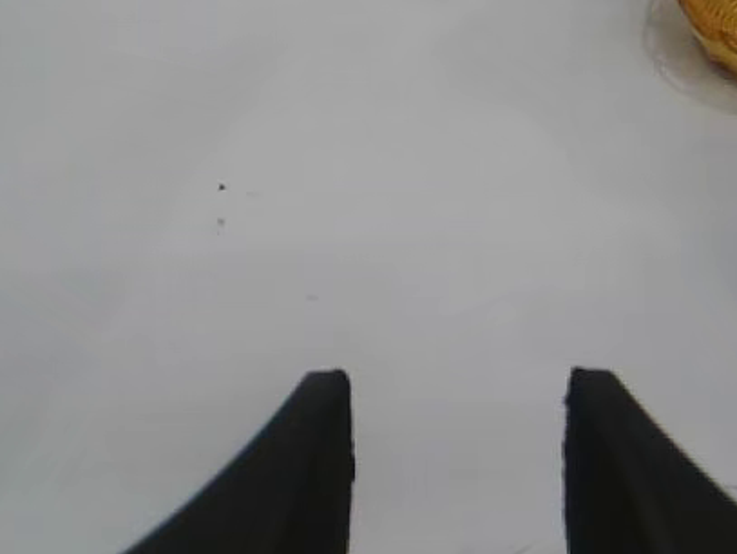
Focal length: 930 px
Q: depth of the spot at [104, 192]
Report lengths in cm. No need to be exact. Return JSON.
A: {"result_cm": 43}
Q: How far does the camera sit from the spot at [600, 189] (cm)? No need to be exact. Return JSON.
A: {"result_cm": 41}
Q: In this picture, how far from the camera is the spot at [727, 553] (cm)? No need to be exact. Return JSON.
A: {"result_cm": 8}
